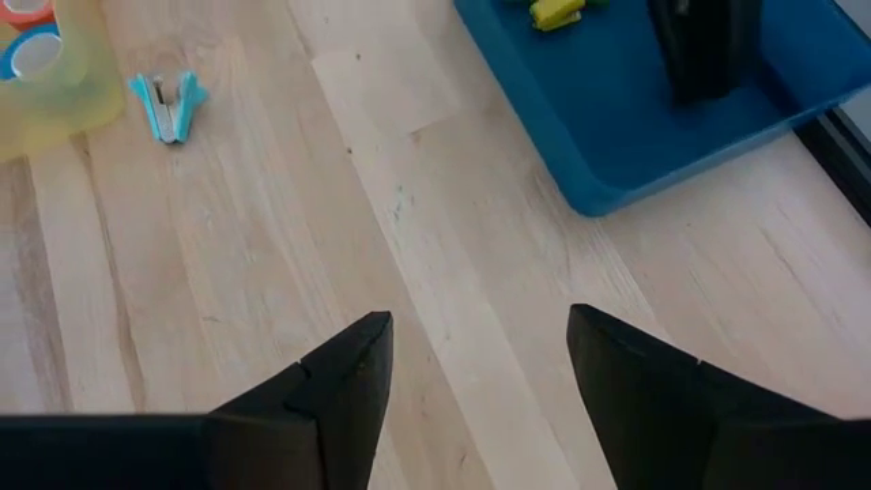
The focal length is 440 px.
<question>The black stapler located at (705, 29) is the target. How far do I shift sideways and vertically to align?</question>
<answer>right by 0.165 m, up by 0.088 m</answer>
<question>The black stapler located at (705, 29): still ahead of the fingertips after they advance 0.28 m in the direction they face? Return a boolean.</question>
<answer>false</answer>
